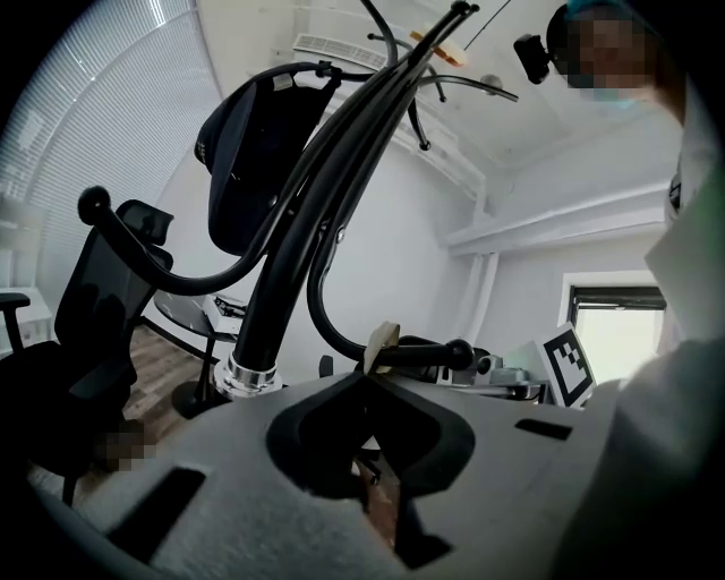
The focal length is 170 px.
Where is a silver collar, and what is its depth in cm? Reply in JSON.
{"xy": [249, 372], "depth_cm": 9.6}
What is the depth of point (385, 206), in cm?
163.5
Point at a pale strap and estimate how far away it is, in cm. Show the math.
Pixel: (383, 341)
Edges: (364, 363), (397, 324)
Apparent span = sqrt((397 - 364)^2 + (363 - 324)^2) = 51 px
Real span: about 3.5 cm
Depth = focal length * real span / apparent span = 170 * 3.5 / 51 = 11.7 cm
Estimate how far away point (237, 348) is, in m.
0.098
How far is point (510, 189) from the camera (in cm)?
135.2
